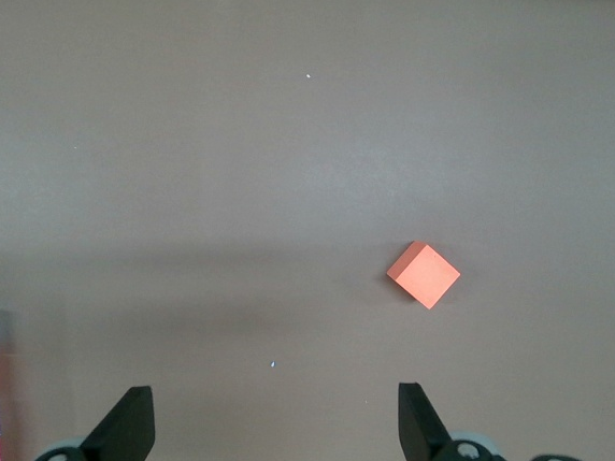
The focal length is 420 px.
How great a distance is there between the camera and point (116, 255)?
582 millimetres

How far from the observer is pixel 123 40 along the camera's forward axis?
1.864 feet

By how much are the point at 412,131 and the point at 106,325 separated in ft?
1.672

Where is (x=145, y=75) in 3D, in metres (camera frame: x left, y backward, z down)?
(0.222, -0.570, -0.212)

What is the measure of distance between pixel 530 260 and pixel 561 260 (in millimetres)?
44

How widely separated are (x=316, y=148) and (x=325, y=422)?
39.3cm

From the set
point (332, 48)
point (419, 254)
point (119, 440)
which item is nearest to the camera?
point (119, 440)

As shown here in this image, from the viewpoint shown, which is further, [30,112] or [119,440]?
[30,112]

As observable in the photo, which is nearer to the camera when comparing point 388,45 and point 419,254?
point 419,254

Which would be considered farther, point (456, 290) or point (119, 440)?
point (456, 290)

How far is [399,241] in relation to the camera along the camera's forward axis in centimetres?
58.3

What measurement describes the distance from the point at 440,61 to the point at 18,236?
636mm

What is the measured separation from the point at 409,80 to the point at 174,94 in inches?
12.65

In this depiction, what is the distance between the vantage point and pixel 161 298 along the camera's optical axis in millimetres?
585

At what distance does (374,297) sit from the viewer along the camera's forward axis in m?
0.587

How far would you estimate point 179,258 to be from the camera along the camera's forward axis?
22.95 inches

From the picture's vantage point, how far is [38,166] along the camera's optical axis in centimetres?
57.6

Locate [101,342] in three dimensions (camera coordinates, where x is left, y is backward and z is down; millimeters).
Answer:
(296, -588, 161)

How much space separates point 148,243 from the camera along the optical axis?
58.2cm

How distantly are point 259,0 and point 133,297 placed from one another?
0.446m

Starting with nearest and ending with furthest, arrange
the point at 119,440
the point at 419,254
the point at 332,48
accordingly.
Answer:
the point at 119,440 → the point at 419,254 → the point at 332,48

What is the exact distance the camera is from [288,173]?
57.8 centimetres

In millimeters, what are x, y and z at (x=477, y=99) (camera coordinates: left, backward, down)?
(-234, -574, -180)
